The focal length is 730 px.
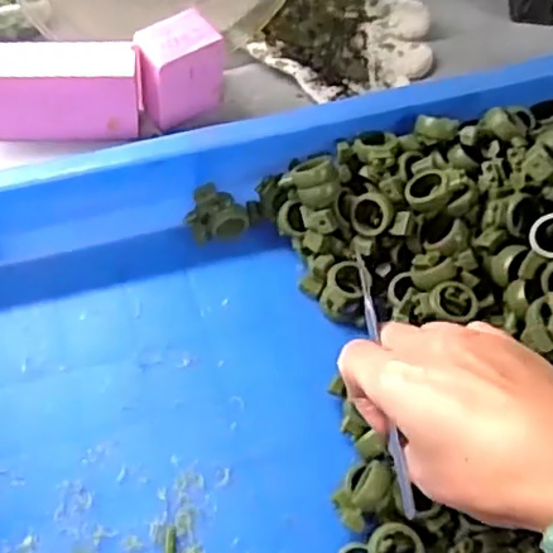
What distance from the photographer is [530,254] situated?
42.2 cm

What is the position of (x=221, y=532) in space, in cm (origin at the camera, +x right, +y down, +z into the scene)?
(-3.2, 14.0, 40.1)

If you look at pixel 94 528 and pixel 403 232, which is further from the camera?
pixel 403 232

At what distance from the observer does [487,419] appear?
0.300 meters

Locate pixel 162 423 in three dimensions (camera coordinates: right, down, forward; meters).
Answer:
(-0.069, 0.087, 0.425)

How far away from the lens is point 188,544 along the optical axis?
39.5 centimetres

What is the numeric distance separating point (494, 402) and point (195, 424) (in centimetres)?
18.7

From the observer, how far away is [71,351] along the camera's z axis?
43.8 centimetres

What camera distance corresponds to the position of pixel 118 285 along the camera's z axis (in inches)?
18.31

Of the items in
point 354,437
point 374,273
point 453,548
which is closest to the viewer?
point 453,548

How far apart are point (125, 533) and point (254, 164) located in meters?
0.236

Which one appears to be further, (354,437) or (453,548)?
(354,437)

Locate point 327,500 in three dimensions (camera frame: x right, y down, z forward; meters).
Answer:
(0.026, 0.124, 0.414)

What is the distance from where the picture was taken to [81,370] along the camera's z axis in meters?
0.435

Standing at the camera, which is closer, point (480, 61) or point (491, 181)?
point (491, 181)

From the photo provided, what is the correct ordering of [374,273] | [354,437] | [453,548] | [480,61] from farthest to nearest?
[480,61], [374,273], [354,437], [453,548]

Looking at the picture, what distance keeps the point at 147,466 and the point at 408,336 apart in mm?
165

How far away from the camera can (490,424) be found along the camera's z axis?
0.299 metres

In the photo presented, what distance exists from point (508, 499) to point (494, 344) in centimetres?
7.5

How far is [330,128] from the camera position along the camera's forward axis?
0.469 meters

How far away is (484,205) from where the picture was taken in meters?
0.449

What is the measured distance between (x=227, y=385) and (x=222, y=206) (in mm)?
113

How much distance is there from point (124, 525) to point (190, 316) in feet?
0.434
